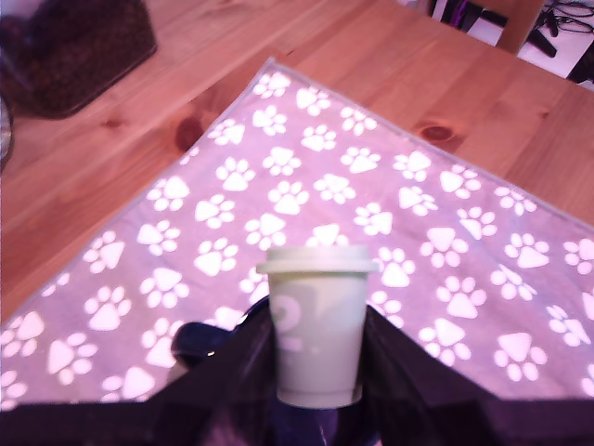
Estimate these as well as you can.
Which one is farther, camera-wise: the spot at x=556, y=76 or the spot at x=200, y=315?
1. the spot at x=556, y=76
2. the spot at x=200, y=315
1

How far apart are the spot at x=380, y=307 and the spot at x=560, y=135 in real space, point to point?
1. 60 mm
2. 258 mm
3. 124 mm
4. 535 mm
2

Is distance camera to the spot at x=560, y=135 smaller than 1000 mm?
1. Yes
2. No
1

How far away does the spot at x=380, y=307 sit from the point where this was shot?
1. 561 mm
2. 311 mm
2

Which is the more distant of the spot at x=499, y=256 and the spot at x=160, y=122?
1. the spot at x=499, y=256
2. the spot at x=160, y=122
2

